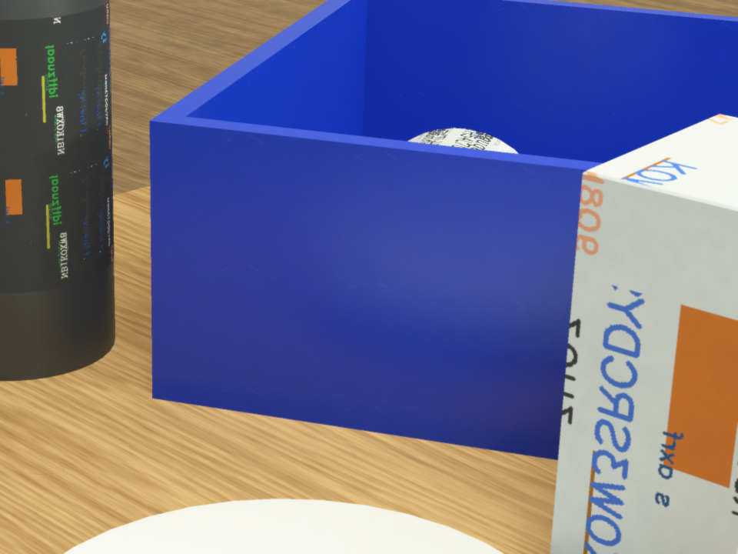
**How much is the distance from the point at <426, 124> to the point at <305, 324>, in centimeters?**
About 29.0 centimetres.

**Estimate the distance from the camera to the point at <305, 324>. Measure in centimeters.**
It's roughly 68.0 centimetres from the lens.

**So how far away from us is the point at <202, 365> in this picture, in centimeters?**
The camera is 69.8 centimetres from the point at <202, 365>.

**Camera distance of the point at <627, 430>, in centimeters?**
Looks like 53.4 centimetres.

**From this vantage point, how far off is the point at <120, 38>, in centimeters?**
It's about 404.2 centimetres away.

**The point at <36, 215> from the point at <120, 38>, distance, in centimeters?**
Around 341.8 centimetres.

